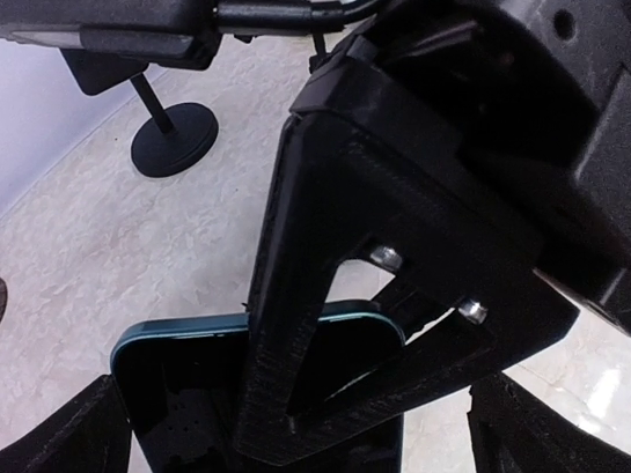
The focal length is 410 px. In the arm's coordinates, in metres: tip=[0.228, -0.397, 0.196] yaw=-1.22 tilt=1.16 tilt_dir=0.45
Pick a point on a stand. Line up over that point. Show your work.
Stand: at (180, 135)
Where the gripper would land: (297, 399)
Error right in the picture ≈ -0.170 m
Error up in the picture ≈ 0.325 m
Picture right, in the arm's axes = (cos(yaw), sin(yaw)) = (cos(-1.22), sin(-1.22)) = (0.344, -0.939)
Picture up, in the arm's axes = (-sin(yaw), cos(yaw)) = (0.939, 0.344)
Move = error right * picture right + error up * picture up = -0.170 * (0.344, -0.939) + 0.325 * (0.939, 0.344) = (0.247, 0.271) m
Target = tip + move = (0.228, -0.397) + (0.247, 0.271) = (0.475, -0.126) m
Distance to move = sqrt(0.247^2 + 0.271^2) = 0.367 m
Lined up to begin with (within 0.02 m)? 0.367 >= 0.02, so no
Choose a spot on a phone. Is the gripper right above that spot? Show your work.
Phone: at (177, 369)
Where the gripper would land: (297, 399)
Error right in the picture ≈ -0.027 m
Error up in the picture ≈ 0.005 m
Picture right, in the arm's axes = (cos(yaw), sin(yaw)) = (cos(-1.22), sin(-1.22)) = (0.344, -0.939)
Picture up, in the arm's axes = (-sin(yaw), cos(yaw)) = (0.939, 0.344)
Move = error right * picture right + error up * picture up = -0.027 * (0.344, -0.939) + 0.005 * (0.939, 0.344) = (-0.005, 0.027) m
Target = tip + move = (0.228, -0.397) + (-0.005, 0.027) = (0.223, -0.370) m
Distance to move = sqrt((-0.005)^2 + 0.027^2) = 0.027 m
Lined up (within 0.02 m)? 0.027 >= 0.02, so no
